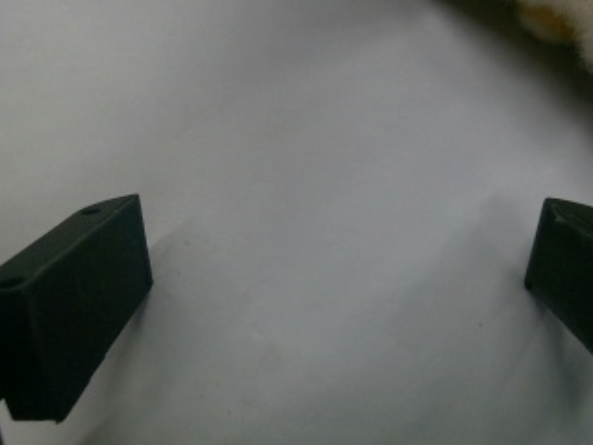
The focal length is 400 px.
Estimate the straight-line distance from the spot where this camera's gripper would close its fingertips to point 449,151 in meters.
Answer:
0.039

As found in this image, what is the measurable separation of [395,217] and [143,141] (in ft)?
0.241

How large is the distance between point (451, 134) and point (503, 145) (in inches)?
0.60

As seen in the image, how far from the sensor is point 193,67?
0.127 meters

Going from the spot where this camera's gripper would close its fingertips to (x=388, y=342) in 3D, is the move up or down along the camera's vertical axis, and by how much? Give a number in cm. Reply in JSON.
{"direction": "down", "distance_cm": 2.1}

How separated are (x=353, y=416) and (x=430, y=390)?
0.060 feet

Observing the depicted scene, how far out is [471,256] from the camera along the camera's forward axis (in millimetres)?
100

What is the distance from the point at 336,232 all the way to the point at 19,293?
0.228ft

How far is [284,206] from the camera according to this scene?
0.349 feet

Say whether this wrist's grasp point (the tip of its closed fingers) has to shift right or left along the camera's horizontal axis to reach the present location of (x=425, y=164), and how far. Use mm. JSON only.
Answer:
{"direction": "right", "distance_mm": 21}

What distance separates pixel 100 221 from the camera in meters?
0.066

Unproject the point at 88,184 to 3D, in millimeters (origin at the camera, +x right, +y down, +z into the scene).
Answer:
(-56, -10, 110)

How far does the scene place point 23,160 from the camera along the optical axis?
0.113m

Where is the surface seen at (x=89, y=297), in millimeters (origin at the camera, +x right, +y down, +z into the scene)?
(-31, 11, 62)

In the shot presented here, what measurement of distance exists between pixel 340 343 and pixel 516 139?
78mm

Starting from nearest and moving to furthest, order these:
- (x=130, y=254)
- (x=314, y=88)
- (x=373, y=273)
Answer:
(x=130, y=254) → (x=373, y=273) → (x=314, y=88)

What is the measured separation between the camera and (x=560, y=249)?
0.059 meters

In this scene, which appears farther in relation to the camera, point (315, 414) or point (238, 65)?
point (238, 65)

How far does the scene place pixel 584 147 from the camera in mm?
113

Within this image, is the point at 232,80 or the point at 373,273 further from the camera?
the point at 232,80

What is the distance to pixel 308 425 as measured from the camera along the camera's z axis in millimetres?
85

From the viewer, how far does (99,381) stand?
0.294 ft

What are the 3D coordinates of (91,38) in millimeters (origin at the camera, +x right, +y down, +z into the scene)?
(-67, -60, 132)

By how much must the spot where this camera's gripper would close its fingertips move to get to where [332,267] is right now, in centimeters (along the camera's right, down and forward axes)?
(-0.6, 0.5, -1.3)

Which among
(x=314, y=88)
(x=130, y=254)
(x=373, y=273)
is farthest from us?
(x=314, y=88)
